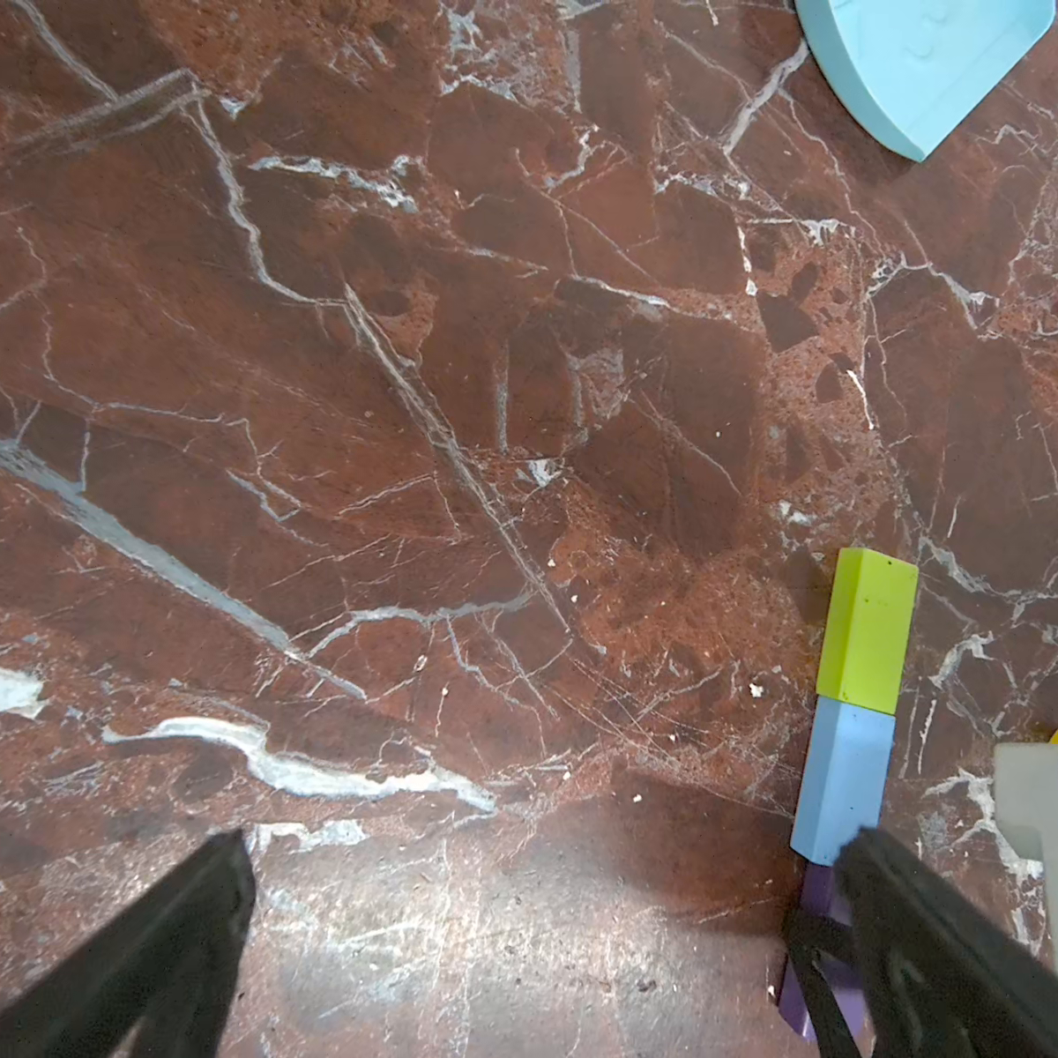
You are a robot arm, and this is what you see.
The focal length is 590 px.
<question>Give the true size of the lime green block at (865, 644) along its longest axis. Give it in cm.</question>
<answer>6 cm or so.</answer>
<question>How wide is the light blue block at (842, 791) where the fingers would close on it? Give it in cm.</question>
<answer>Close to 3 cm.</answer>
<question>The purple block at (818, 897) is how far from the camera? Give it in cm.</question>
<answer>24 cm, roughly.</answer>
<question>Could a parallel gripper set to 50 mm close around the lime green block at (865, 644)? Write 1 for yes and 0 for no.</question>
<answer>1</answer>
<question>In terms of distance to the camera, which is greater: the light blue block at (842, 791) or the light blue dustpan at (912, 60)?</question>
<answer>The light blue dustpan is deeper.</answer>
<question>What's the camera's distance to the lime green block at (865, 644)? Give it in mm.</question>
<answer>I'd estimate 244 mm.</answer>
